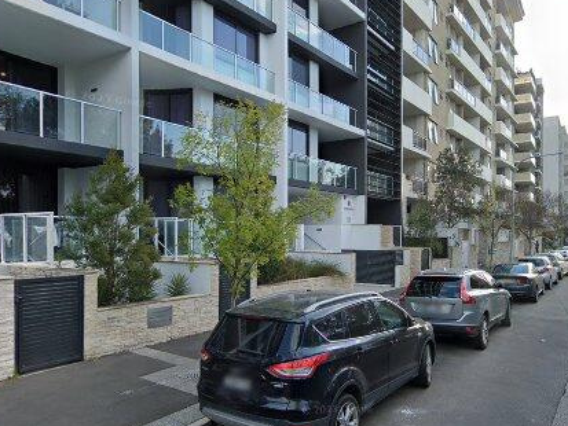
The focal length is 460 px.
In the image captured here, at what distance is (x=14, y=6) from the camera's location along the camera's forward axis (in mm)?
11143

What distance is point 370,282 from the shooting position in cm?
1920

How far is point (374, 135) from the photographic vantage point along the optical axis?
24.0m

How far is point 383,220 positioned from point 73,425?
847 inches

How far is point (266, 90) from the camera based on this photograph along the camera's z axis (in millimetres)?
17790

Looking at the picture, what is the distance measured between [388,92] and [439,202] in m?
6.64

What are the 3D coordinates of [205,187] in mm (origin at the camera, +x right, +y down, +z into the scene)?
(-2496, -808, 15526)

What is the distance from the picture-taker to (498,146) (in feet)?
169

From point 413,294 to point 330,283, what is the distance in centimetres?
553

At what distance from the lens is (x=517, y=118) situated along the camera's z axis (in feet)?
206

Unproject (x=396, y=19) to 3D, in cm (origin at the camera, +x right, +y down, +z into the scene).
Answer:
(644, -1092, 2627)

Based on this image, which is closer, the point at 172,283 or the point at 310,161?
the point at 172,283

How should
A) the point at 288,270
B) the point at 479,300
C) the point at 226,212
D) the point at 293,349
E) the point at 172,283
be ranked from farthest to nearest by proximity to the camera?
the point at 288,270
the point at 172,283
the point at 479,300
the point at 226,212
the point at 293,349

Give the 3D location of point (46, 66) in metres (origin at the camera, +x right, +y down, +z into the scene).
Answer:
(-6.90, -4.26, 14.69)

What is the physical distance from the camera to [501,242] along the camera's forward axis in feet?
130

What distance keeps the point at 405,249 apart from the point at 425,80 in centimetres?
1576

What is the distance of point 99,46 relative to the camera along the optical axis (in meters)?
13.1

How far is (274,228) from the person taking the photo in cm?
683

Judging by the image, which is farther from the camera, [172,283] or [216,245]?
[172,283]

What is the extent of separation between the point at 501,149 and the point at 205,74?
47.0 metres

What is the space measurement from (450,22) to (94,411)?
38.1 m

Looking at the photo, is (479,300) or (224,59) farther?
(224,59)

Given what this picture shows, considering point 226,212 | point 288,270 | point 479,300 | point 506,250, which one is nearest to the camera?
point 226,212
